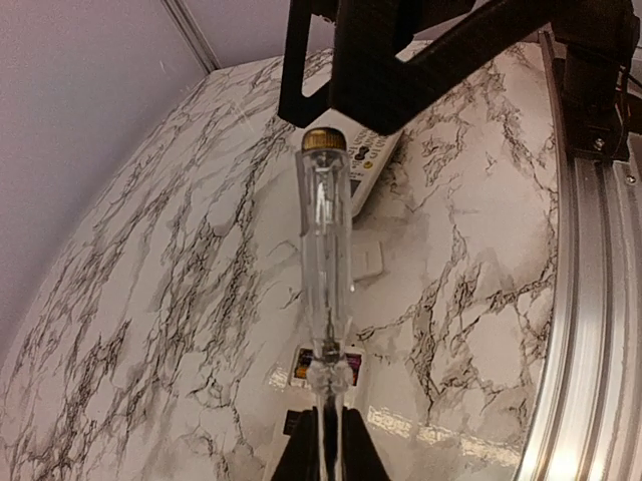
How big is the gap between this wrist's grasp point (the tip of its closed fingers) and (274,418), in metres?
0.153

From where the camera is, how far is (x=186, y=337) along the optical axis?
291mm

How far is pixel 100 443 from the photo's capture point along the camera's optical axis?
25.0 cm

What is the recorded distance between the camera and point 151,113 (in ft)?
2.108

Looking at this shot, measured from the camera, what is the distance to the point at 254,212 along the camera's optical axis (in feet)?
1.161

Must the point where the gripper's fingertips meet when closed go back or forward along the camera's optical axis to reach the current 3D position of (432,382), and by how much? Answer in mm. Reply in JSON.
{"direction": "forward", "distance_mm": 111}

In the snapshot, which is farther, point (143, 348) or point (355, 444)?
point (143, 348)

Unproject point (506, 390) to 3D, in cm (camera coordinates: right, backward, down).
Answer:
(11.4, -18.3, 9.1)

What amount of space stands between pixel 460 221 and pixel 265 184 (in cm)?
21.7

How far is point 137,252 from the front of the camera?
39.4cm

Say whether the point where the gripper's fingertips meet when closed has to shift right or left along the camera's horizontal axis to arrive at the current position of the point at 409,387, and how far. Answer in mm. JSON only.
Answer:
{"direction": "right", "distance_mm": 53}

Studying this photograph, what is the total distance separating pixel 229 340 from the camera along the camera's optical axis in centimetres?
27.4

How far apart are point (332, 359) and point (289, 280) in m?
0.202

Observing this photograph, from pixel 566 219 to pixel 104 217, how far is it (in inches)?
24.70

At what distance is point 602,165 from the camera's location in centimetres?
24.1

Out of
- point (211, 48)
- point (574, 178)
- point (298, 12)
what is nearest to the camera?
point (298, 12)

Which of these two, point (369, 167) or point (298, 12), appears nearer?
point (298, 12)

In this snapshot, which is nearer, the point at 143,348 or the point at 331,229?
the point at 331,229

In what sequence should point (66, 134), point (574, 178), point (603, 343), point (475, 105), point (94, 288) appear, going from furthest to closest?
point (66, 134), point (94, 288), point (475, 105), point (574, 178), point (603, 343)

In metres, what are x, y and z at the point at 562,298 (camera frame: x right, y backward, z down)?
(0.167, -0.200, 0.036)

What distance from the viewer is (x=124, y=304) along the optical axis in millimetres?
348

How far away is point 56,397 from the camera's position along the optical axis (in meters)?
0.304

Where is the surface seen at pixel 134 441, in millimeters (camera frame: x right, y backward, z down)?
(-177, -243, 178)

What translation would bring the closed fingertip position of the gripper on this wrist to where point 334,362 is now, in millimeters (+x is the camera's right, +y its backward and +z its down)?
(1, 4, -22)

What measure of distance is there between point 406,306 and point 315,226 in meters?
0.170

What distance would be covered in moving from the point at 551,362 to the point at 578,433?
52 millimetres

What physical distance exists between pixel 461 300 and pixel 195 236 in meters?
0.287
